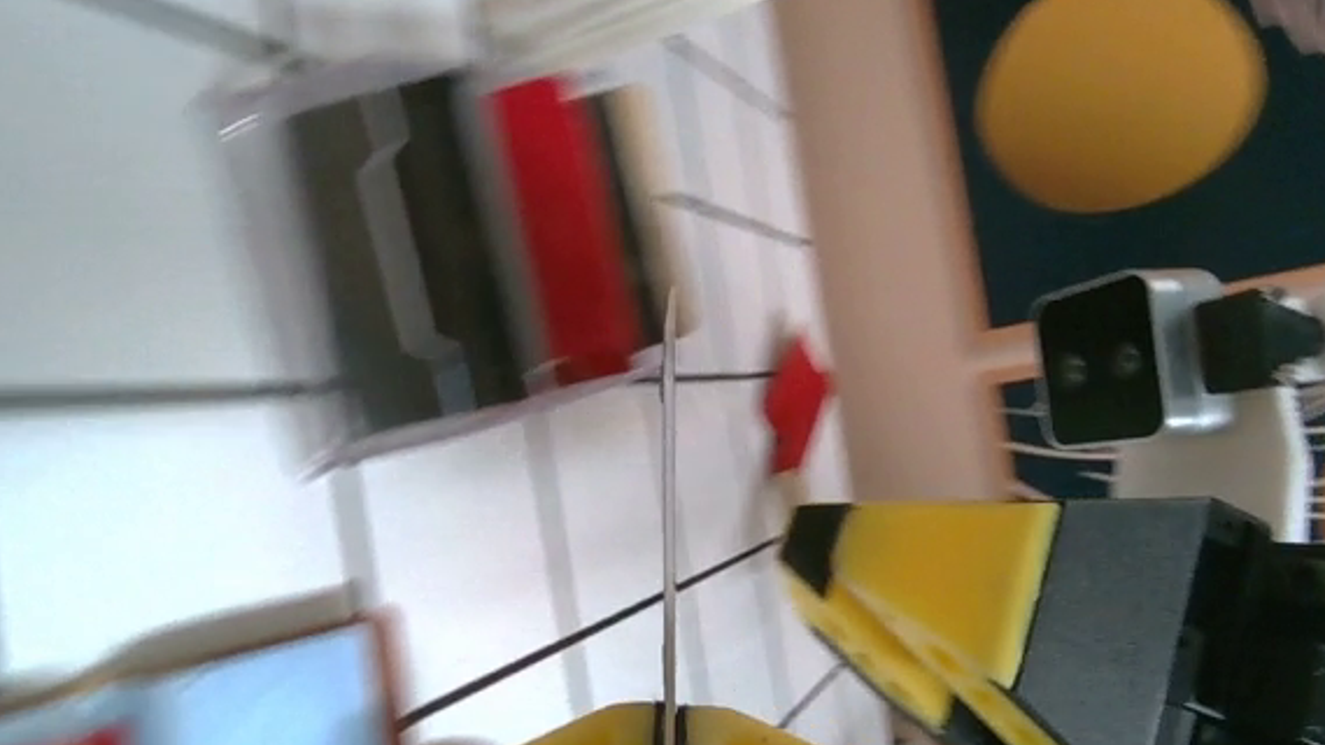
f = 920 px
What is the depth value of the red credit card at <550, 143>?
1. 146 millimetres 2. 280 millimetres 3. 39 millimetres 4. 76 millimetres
2.
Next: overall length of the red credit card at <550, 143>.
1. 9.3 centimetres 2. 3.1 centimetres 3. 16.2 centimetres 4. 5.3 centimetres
1.
